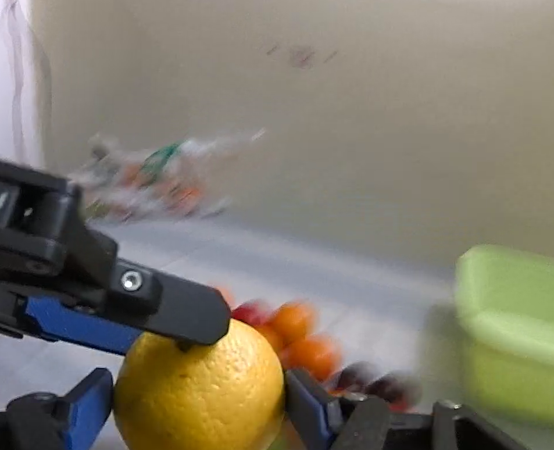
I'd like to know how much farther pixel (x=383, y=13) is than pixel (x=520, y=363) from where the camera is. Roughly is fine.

It's 246 millimeters farther away.

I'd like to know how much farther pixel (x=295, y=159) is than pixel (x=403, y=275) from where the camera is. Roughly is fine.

It's 101 millimeters farther away.

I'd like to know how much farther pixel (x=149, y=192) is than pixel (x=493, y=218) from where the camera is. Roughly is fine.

It's 116 millimeters farther away.

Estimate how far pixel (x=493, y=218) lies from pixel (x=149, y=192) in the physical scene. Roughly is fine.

Roughly 423 millimeters in a straight line.

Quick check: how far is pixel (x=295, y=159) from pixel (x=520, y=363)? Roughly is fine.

It's about 391 millimeters.

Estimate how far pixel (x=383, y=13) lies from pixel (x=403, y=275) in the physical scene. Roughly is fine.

Just about 285 millimeters.

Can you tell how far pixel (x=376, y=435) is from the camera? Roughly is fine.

75 millimeters.

